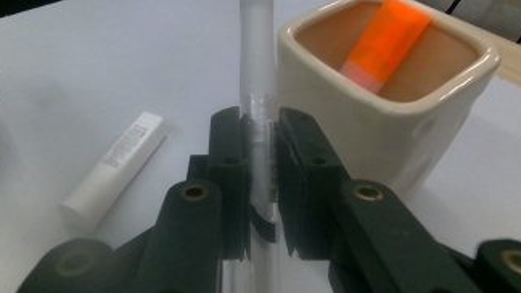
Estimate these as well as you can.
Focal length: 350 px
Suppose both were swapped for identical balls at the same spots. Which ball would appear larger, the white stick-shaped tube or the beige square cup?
the beige square cup

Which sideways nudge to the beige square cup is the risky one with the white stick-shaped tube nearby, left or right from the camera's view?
left

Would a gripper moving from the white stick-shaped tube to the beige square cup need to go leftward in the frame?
no

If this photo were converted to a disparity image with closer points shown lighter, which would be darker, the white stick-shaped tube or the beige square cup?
the white stick-shaped tube

